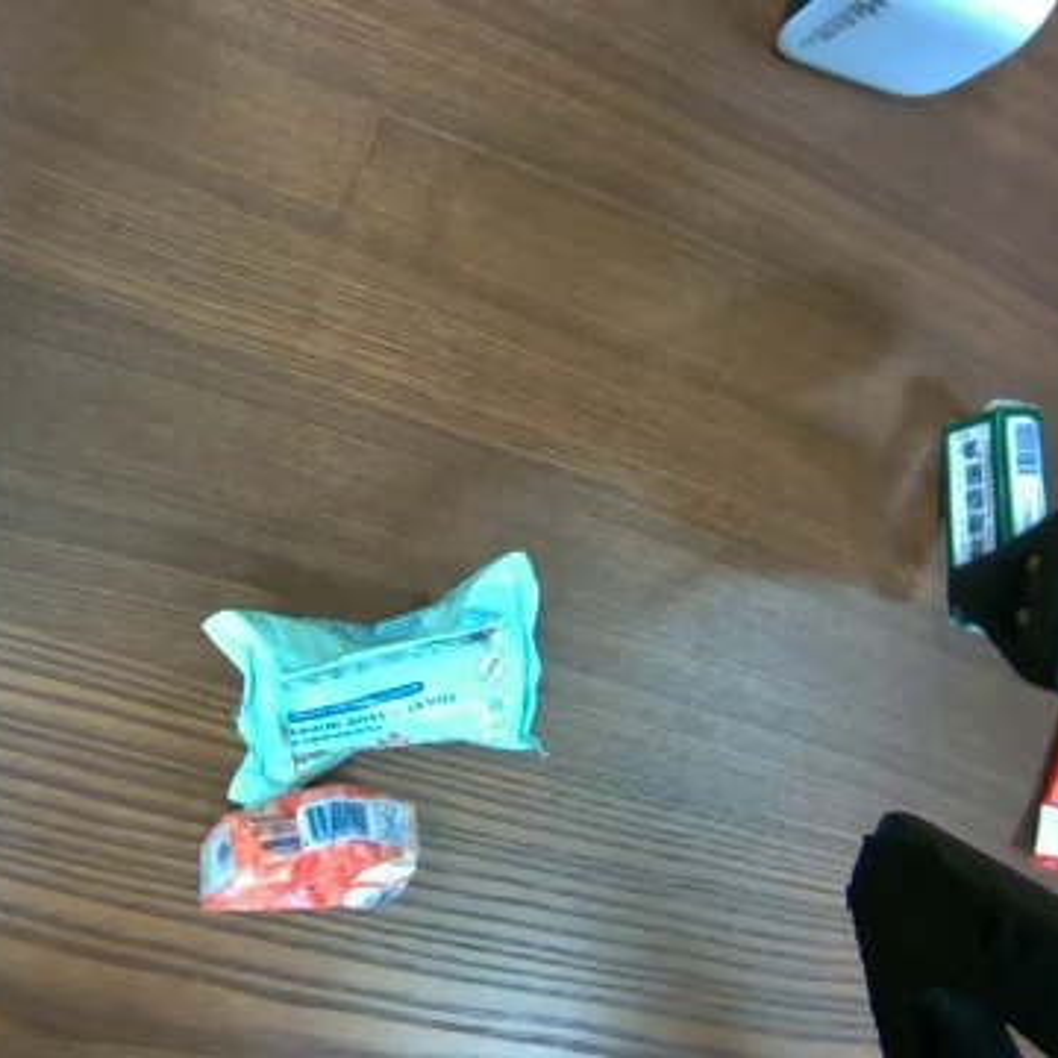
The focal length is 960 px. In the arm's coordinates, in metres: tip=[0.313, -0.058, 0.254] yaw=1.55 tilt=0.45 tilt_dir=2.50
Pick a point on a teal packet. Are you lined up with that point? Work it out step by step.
Teal packet: pixel (421, 677)
Where the gripper would land: (187, 553)
Error right in the picture ≈ 0.078 m
Error up in the picture ≈ -0.039 m
Picture right, in the arm's axes = (cos(yaw), sin(yaw)) = (cos(1.55), sin(1.55)) = (0.021, 1.000)
Picture up, in the arm's axes = (-sin(yaw), cos(yaw)) = (-1.000, 0.021)
Move = error right × picture right + error up × picture up = 0.078 × (0.021, 1.000) + (-0.039) × (-1.000, 0.021) = (0.041, 0.077) m
New position = tip + move = (0.313, -0.058) + (0.041, 0.077) = (0.354, 0.019) m
Length of the move = √(0.041² + 0.077²) = 0.087 m
Lined up (within 0.02 m)? 0.087 ≥ 0.02, so no
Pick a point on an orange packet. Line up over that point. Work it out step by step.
Orange packet: pixel (315, 850)
Where the gripper would land: (187, 553)
Error right in the picture ≈ 0.040 m
Error up in the picture ≈ -0.098 m
Picture right, in the arm's axes = (cos(yaw), sin(yaw)) = (cos(1.55), sin(1.55)) = (0.021, 1.000)
Picture up, in the arm's axes = (-sin(yaw), cos(yaw)) = (-1.000, 0.021)
Move = error right × picture right + error up × picture up = 0.040 × (0.021, 1.000) + (-0.098) × (-1.000, 0.021) = (0.099, 0.038) m
New position = tip + move = (0.313, -0.058) + (0.099, 0.038) = (0.412, -0.020) m
Length of the move = √(0.099² + 0.038²) = 0.106 m
Already lined up (within 0.02 m)? 0.106 ≥ 0.02, so no
